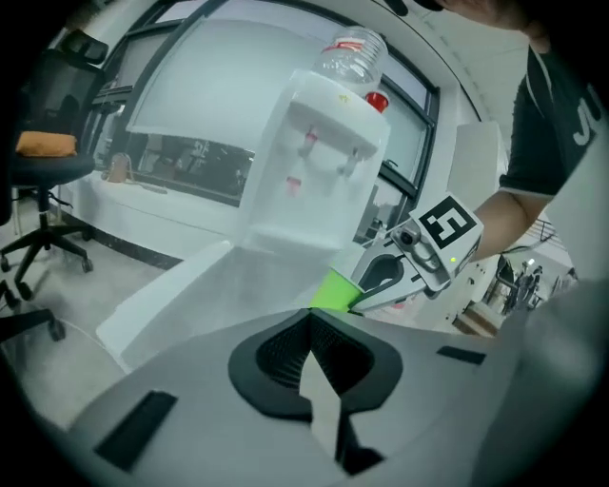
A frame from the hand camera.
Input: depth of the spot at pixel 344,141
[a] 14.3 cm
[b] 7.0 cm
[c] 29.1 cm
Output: c
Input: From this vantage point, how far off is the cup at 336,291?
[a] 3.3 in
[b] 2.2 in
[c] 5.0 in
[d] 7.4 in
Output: d
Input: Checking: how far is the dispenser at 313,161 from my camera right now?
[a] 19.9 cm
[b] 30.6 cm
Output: b
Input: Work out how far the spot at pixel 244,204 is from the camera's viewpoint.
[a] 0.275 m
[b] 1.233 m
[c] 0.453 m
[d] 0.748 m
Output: a
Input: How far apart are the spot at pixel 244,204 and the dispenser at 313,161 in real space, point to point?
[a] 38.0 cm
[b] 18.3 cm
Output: b
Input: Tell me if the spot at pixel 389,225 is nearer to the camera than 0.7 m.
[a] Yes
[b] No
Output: b
